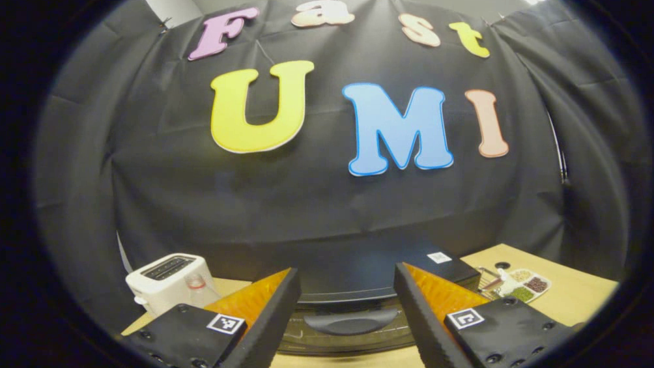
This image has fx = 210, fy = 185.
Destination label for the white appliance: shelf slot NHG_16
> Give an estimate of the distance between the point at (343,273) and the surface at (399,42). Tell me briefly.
It comes to 35.6 inches.
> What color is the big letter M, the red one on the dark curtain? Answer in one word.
Blue
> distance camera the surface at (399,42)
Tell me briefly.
24.2 inches, roughly.
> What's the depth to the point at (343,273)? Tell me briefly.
Looks like 12.4 inches.
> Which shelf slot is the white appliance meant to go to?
It should go to shelf slot NHG_16.
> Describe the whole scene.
A wide-angle view shows a dark curtain with colorful letters spelling "Fast UMI" behind a light wooden table. A white toaster-like appliance is on the left, a dark appliance-like object is in the middle, and a light tray with small piles of food-like pieces is on the right. Two black gripper fingers with orange inner parts reach in from the bottom.
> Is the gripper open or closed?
The gripper is open.
